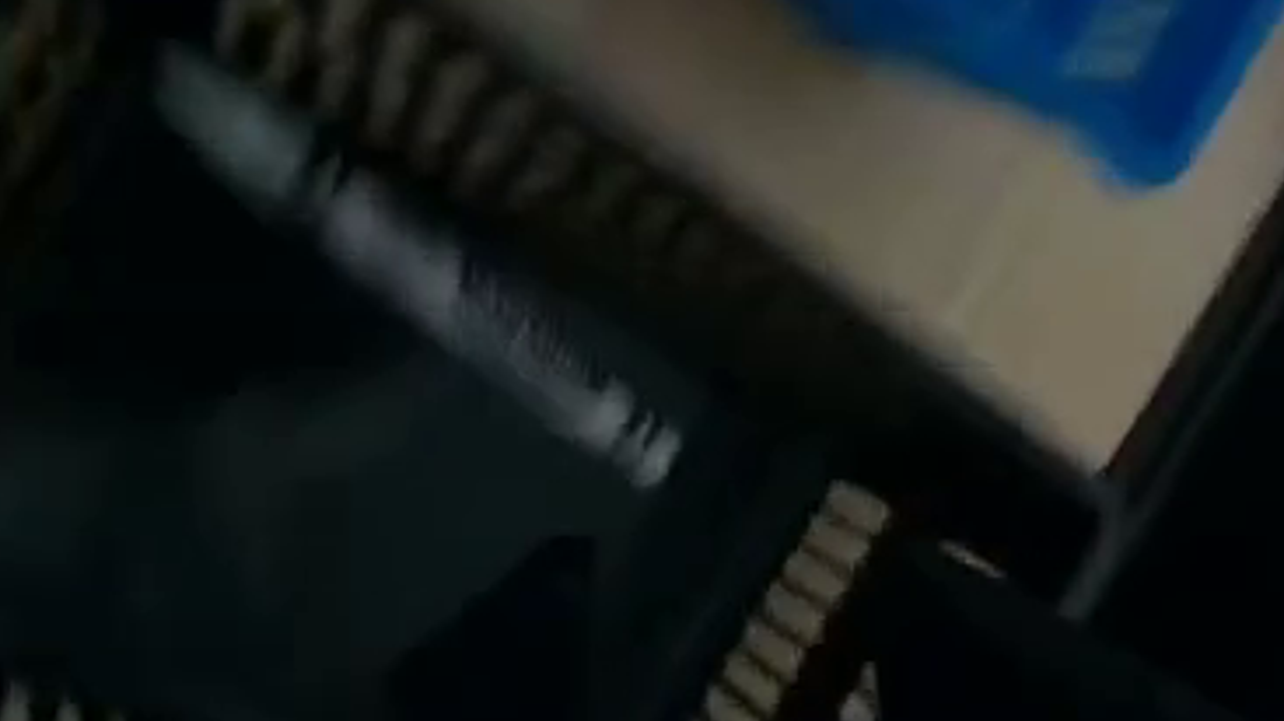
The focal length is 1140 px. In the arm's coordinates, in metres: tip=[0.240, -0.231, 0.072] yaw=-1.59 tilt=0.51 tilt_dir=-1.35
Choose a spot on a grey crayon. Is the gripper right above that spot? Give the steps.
Grey crayon: at (439, 278)
Where the gripper would land: (473, 420)
Gap right in the image ≈ -0.005 m
Gap up in the image ≈ 0.022 m
Image right, in the arm's axes = (cos(yaw), sin(yaw)) = (cos(-1.59), sin(-1.59)) = (-0.019, -1.000)
Image up, in the arm's axes = (-sin(yaw), cos(yaw)) = (1.000, -0.019)
Move = gap right × image right + gap up × image up = -0.005 × (-0.019, -1.000) + 0.022 × (1.000, -0.019) = (0.022, 0.005) m
Target = tip + move = (0.240, -0.231) + (0.022, 0.005) = (0.262, -0.226) m
Distance to move = √(0.022² + 0.005²) = 0.023 m
Lined up (within 0.02 m)? 0.023 ≥ 0.02, so no
